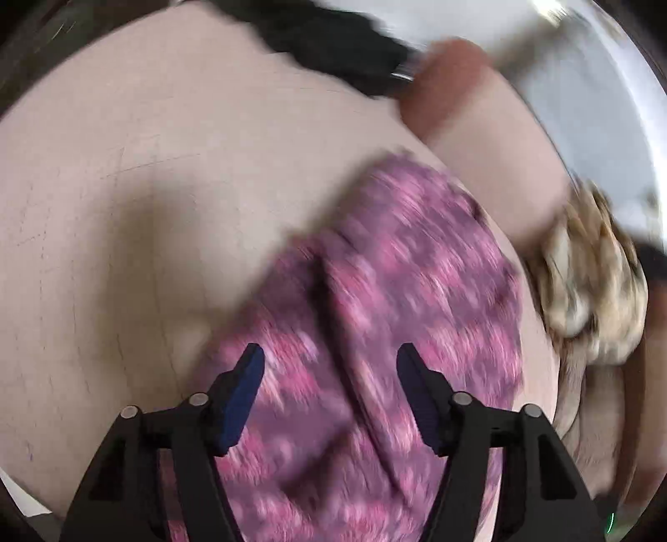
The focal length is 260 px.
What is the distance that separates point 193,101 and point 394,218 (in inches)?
9.27

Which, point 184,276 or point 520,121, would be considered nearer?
point 184,276

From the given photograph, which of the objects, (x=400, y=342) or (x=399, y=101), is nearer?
(x=400, y=342)

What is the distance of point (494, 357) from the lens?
0.920ft

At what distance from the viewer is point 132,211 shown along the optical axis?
5.31 inches

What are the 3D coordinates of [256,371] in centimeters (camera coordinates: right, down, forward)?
(-3.1, 3.8, 9.8)

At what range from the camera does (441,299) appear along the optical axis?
25.5 centimetres

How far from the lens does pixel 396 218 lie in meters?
0.247

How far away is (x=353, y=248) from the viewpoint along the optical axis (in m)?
0.204

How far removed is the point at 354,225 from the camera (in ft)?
0.677

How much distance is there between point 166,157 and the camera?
0.155 meters

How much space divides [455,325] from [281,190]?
8.92 inches

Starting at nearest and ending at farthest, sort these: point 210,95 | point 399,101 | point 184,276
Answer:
point 184,276 → point 210,95 → point 399,101

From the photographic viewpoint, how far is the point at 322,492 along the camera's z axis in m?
0.128

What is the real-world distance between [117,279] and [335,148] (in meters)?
0.233

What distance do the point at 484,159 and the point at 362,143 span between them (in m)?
0.270

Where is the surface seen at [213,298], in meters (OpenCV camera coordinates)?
(-0.075, 0.012, 0.152)

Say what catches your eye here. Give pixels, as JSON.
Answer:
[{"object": "crumpled beige patterned cloth", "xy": [592, 283]}]
